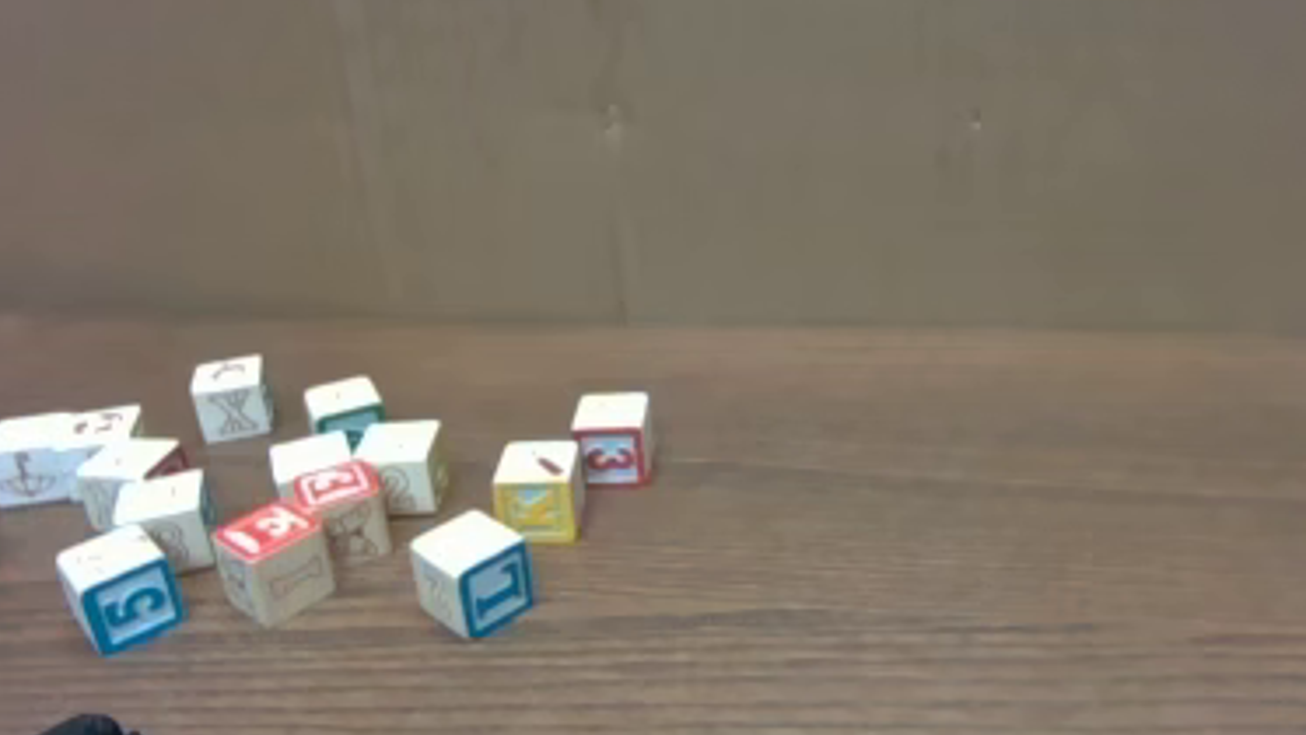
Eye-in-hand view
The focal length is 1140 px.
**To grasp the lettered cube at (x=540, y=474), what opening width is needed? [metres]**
Maybe 0.034 m.

